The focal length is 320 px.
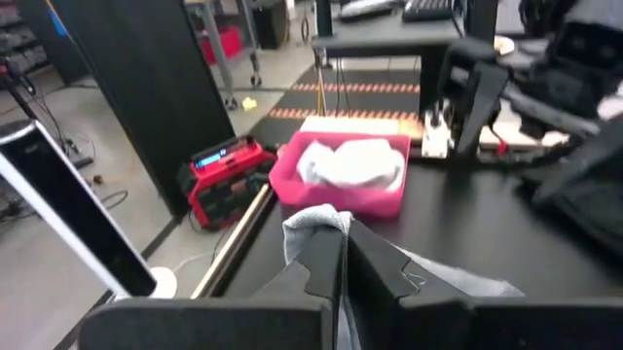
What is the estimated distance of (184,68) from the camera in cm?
161.8

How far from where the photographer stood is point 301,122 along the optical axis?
104.39 inches

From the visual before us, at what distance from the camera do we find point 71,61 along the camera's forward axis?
412.2 centimetres

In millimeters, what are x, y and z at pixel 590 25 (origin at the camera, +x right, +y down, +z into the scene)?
(192, -106, 218)

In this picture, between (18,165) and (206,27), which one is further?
(206,27)

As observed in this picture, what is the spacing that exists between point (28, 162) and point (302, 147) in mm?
892

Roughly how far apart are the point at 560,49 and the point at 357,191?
0.35 metres

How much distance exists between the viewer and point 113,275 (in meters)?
1.30

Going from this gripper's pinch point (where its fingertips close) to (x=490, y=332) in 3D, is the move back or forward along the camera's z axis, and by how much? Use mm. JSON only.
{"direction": "back", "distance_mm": 74}

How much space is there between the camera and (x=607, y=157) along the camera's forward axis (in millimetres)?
228

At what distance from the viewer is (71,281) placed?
164.1 centimetres

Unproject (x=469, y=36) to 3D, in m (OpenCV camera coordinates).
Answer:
(0.265, -0.242, 0.533)

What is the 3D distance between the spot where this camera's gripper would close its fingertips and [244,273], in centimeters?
45.2

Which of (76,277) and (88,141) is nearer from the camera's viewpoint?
(76,277)

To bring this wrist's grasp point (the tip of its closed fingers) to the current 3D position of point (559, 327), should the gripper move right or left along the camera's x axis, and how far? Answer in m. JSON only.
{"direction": "right", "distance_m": 0.018}

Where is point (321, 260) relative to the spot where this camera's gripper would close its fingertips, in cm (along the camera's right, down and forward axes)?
(-0.8, 0.0, -3.6)

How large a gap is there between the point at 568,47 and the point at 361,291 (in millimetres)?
274

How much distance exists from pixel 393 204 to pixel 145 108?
4.587 ft

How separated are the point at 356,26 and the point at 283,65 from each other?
290.1cm

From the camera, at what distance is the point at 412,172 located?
2.154 ft

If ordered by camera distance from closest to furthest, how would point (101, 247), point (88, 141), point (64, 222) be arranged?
point (64, 222), point (101, 247), point (88, 141)

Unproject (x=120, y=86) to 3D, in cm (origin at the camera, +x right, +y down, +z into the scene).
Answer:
(-86.2, -40.8, 138.8)

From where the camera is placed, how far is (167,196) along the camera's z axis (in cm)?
172.4

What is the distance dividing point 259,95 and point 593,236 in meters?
3.06

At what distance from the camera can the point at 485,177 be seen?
2.013 feet

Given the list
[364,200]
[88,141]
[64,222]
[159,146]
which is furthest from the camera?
[88,141]

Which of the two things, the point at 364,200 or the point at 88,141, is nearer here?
the point at 364,200
